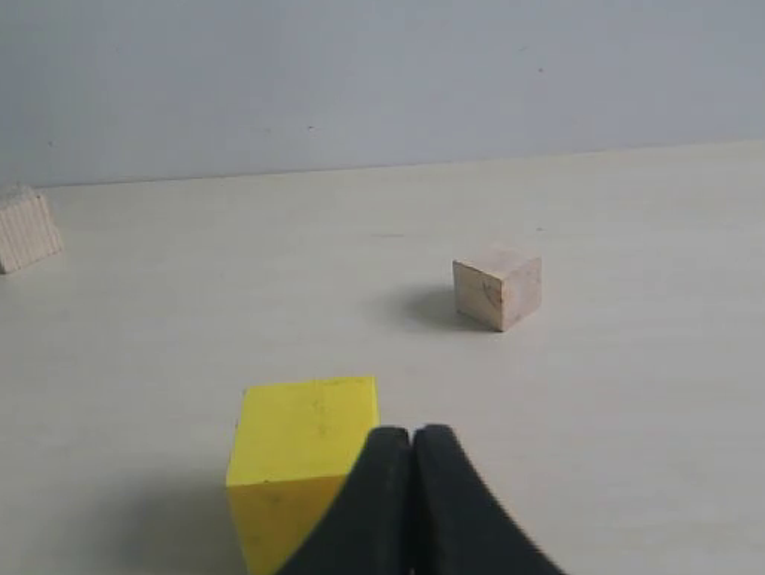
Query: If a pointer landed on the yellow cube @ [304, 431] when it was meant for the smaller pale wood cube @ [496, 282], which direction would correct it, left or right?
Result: right
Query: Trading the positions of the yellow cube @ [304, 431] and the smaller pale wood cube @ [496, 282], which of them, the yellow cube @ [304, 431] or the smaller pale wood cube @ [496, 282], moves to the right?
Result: the yellow cube
